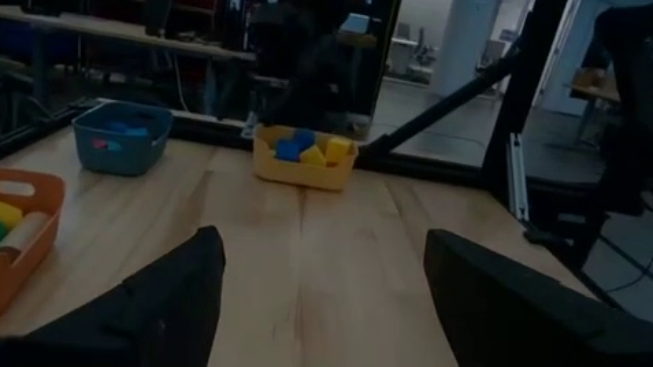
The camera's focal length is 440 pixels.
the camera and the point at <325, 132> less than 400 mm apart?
no
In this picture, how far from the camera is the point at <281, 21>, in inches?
I'd estimate 19 in.
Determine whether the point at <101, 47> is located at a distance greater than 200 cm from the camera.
yes
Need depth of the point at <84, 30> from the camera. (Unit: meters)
About 2.58 m from the camera.
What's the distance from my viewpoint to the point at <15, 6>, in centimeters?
Roughly 293 cm from the viewpoint.
